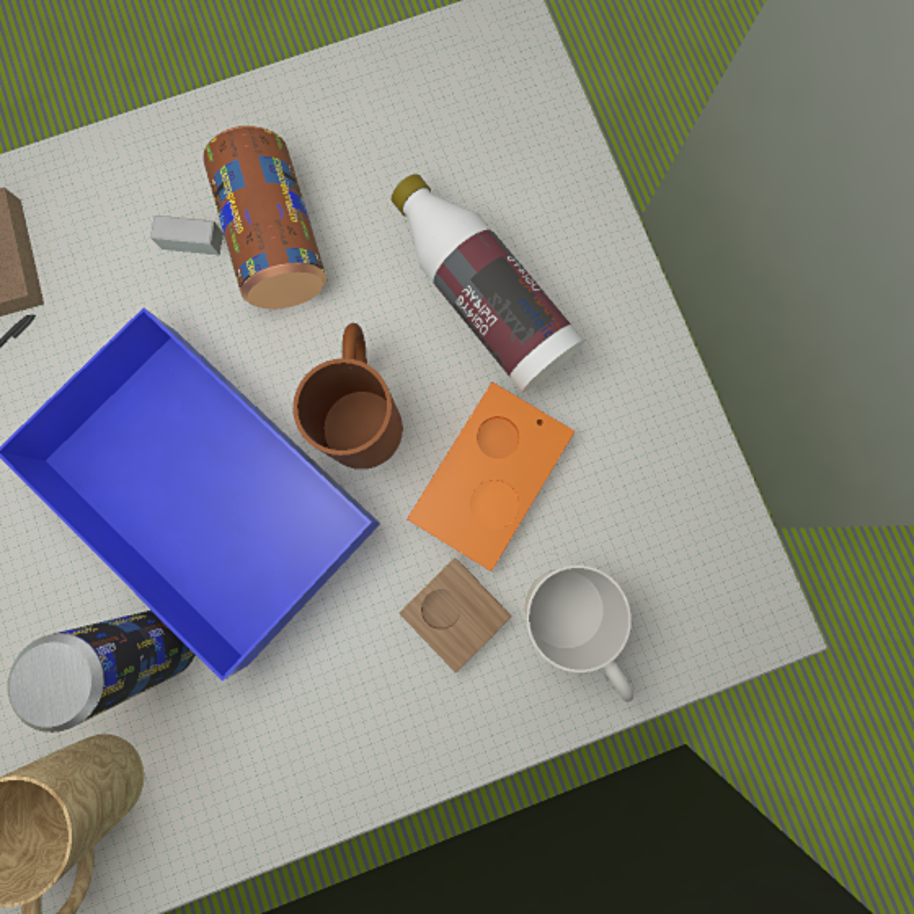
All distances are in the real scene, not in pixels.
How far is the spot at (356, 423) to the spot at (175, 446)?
6 inches.

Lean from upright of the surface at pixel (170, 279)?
90°.

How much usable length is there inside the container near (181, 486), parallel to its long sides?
9 inches.

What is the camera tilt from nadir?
7°.

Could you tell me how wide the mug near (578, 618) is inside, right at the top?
3 inches.

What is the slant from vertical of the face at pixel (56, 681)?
90°.

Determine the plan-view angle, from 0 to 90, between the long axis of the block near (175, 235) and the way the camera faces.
85°.

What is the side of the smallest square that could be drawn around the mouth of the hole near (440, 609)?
1 inch.

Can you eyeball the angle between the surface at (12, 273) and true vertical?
90°.

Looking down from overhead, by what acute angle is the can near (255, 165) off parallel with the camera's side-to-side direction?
72°.

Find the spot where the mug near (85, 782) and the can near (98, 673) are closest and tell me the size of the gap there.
2 inches.

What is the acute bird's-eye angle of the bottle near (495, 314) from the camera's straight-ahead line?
39°.

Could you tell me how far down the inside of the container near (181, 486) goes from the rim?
2 inches.

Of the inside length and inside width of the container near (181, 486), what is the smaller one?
6 inches.

